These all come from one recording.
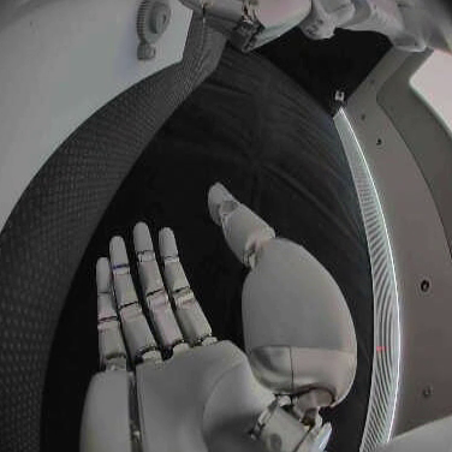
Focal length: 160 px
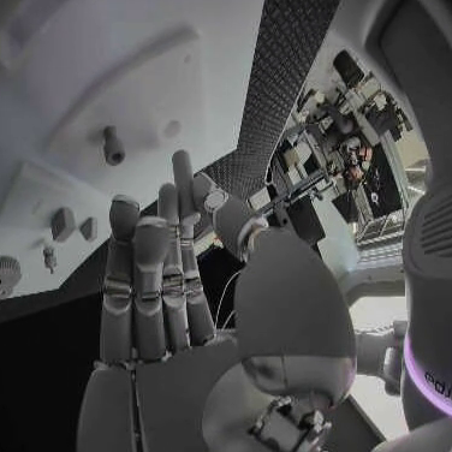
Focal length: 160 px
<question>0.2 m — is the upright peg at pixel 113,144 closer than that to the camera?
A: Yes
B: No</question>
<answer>A: Yes</answer>
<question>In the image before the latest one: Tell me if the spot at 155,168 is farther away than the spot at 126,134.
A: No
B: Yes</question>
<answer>B: Yes</answer>
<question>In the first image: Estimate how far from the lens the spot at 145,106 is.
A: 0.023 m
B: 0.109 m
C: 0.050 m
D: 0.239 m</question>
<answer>D: 0.239 m</answer>
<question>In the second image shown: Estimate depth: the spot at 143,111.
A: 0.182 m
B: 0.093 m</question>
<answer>B: 0.093 m</answer>
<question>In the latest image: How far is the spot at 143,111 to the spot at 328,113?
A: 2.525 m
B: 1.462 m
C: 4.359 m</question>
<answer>A: 2.525 m</answer>
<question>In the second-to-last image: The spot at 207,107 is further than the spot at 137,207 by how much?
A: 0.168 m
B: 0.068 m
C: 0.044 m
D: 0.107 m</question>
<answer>A: 0.168 m</answer>
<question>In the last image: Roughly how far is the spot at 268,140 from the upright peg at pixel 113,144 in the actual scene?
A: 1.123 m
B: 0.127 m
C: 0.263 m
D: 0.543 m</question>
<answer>C: 0.263 m</answer>
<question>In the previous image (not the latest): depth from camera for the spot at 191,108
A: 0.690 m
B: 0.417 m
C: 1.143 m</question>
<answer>B: 0.417 m</answer>
